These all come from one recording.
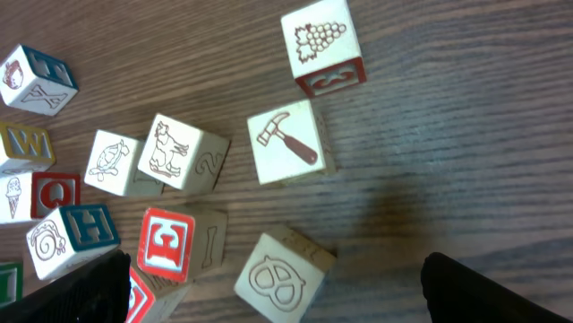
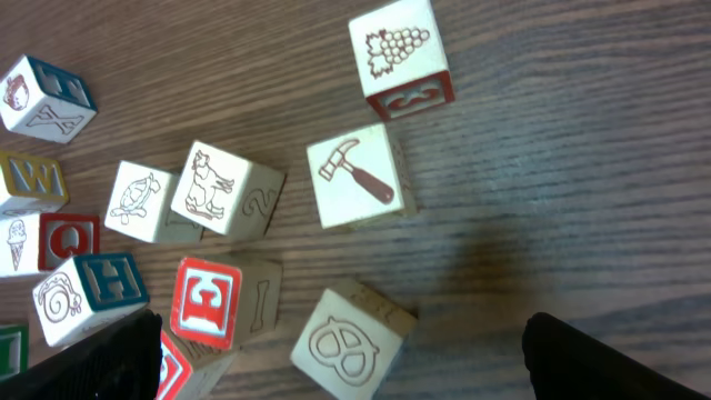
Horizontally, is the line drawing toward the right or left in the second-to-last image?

left

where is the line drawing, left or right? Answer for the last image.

left

